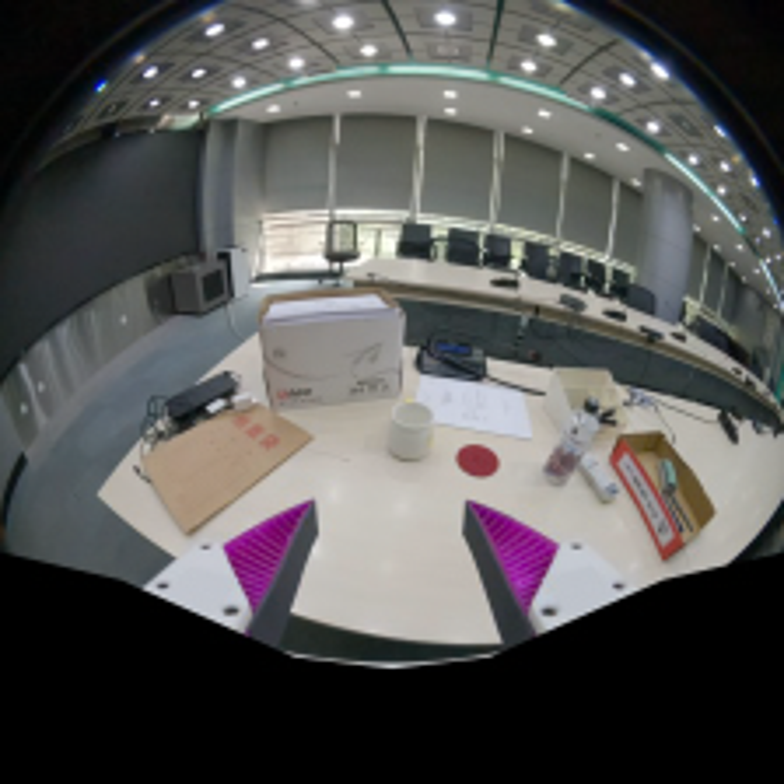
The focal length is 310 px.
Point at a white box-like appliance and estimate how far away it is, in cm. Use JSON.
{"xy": [334, 348], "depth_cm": 64.2}
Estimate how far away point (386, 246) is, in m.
4.762
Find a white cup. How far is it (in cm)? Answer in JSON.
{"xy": [411, 442], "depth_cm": 56.5}
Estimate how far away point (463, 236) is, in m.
4.338
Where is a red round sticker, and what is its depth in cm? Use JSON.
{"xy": [477, 460], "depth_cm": 60.0}
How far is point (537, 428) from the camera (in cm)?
69.6
